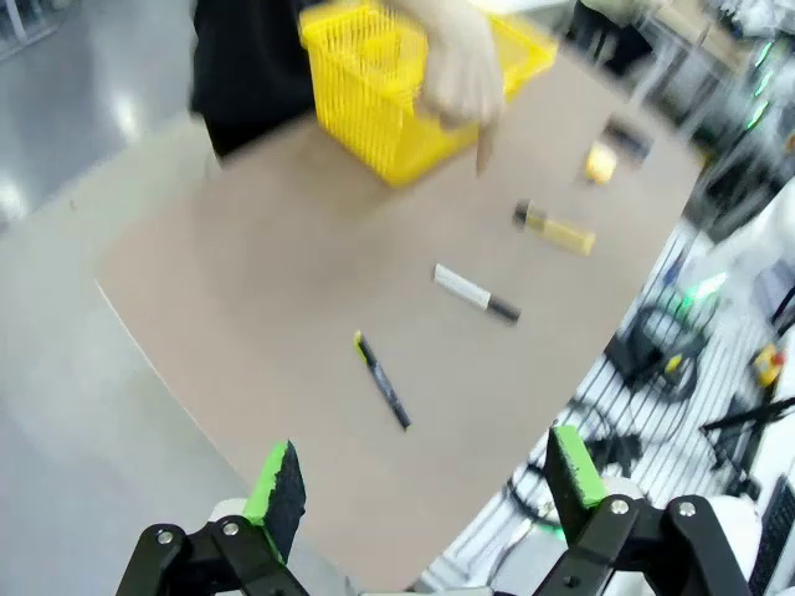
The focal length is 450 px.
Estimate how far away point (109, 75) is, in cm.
181.6
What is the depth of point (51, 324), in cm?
124.4
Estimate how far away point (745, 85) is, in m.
1.834
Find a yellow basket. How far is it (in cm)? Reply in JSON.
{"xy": [365, 50], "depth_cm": 66.1}
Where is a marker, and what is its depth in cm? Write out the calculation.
Location: (445, 278)
Edges: (435, 272), (517, 318)
Size in pixels = sqrt((517 - 435)^2 + (318 - 272)^2) = 94 px
Actual size: about 13.3 cm
Depth = focal length * actual size / size in pixels = 450 * 13.3 / 94 = 63.7 cm
